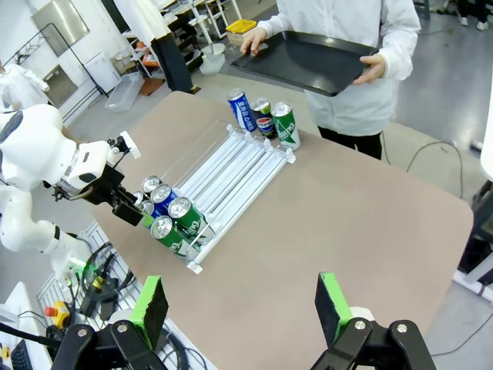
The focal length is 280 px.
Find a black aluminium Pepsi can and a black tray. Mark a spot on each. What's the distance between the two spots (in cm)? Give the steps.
Black aluminium Pepsi can: pixel (260, 108), depth ≈ 69.6 cm
Black tray: pixel (322, 65), depth ≈ 60.7 cm
Gap across the image ≈ 17.0 cm
Depth gap = 69.6 - 60.7 = 8.9 cm
Distance = sqrt(gap across the image^2 + depth gap^2) = sqrt(17.0^2 + 8.9^2) = 19.2 cm
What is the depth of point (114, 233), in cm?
77.7
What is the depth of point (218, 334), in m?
0.52
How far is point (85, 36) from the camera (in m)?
3.16
